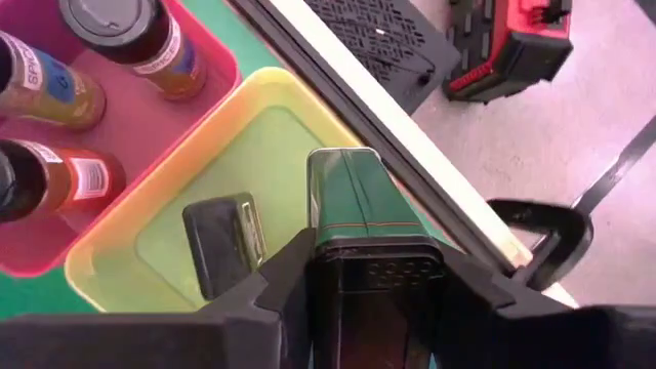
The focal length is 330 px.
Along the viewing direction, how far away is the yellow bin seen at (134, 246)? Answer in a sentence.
In camera coordinates, the yellow bin seen at (134, 246) has a depth of 26.1 cm.
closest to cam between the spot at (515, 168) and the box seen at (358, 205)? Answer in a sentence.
In the depth comparison of the spot at (515, 168) and the box seen at (358, 205), the closer one is the box seen at (358, 205).
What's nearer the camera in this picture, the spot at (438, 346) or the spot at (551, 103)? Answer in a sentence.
Between the spot at (438, 346) and the spot at (551, 103), the one more in the foreground is the spot at (438, 346).
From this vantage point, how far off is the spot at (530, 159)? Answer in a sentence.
The spot at (530, 159) has a depth from the camera of 125.5 cm.
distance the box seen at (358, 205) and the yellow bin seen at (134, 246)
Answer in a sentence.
A straight line from the box seen at (358, 205) to the yellow bin seen at (134, 246) would be 23.6 cm long.
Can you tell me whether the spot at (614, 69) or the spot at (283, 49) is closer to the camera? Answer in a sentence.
For the spot at (614, 69) versus the spot at (283, 49), closer to the camera is the spot at (283, 49).
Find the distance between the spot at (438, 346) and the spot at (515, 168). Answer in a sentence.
Between the spot at (438, 346) and the spot at (515, 168), the distance is 133.4 cm.
